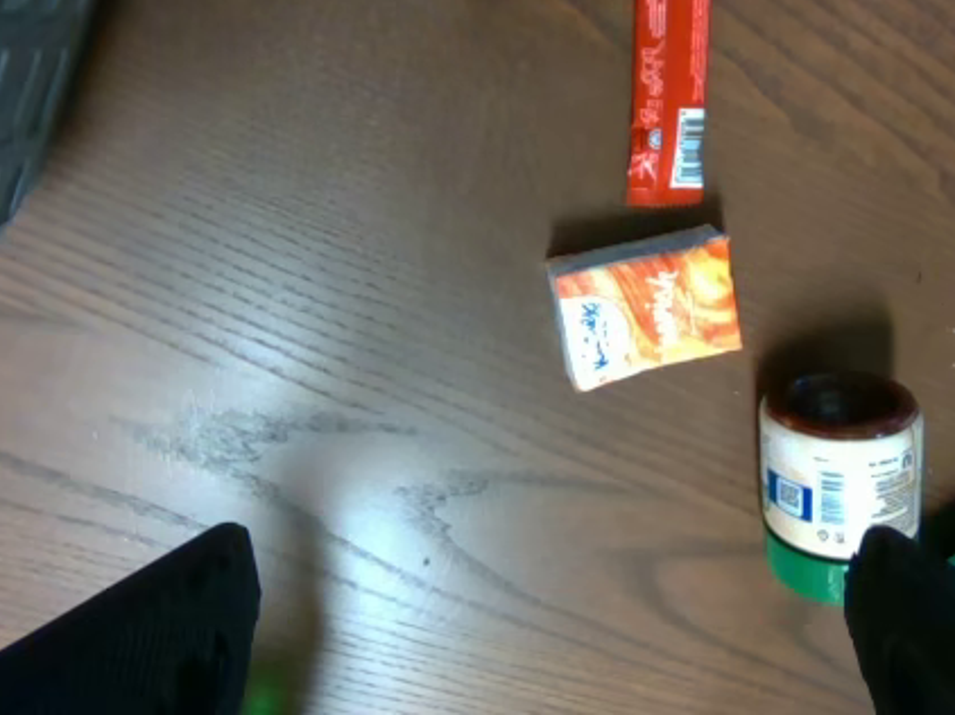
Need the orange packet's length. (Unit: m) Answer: 0.072
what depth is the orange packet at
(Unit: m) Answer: 0.293
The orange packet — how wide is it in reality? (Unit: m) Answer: 0.051
